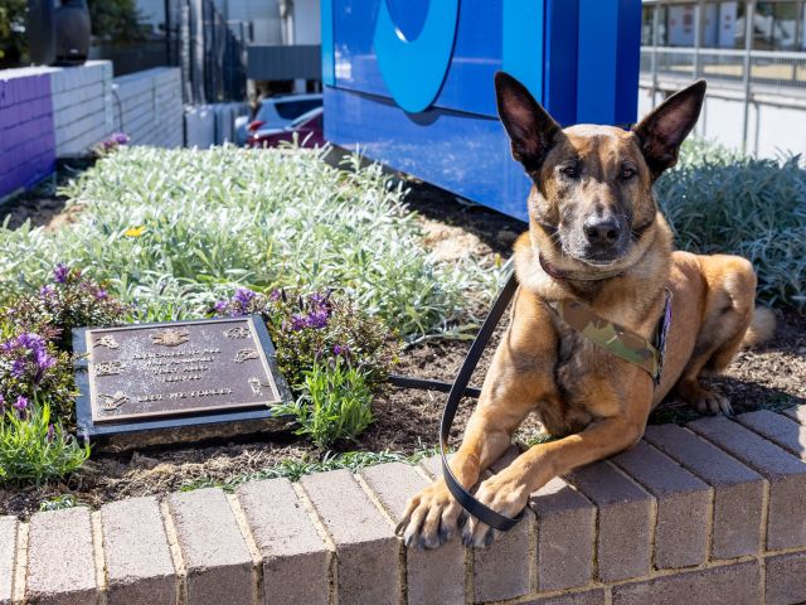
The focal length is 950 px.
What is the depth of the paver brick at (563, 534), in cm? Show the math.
Edge pixels: (558, 478), (567, 588)
Physical size ≈ 30.7 cm
Size in the image = √((567 - 558)² + (588 - 478)²) = 110 px
Distance from the camera = focal length · physical size / size in the image = 950 · 30.7 / 110 = 265.1 cm
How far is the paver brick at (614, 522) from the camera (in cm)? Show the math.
Edge pixels: (601, 461), (637, 576)
Physical size ≈ 34.2 cm
Size in the image = √((637 - 601)² + (576 - 461)²) = 121 px
Distance from the camera = focal length · physical size / size in the image = 950 · 34.2 / 121 = 268.5 cm
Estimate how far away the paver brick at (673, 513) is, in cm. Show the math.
Edge pixels: (643, 441), (693, 566)
Physical size ≈ 39.0 cm
Size in the image = √((693 - 643)² + (566 - 441)²) = 135 px
Distance from the camera = focal length · physical size / size in the image = 950 · 39.0 / 135 = 274.4 cm
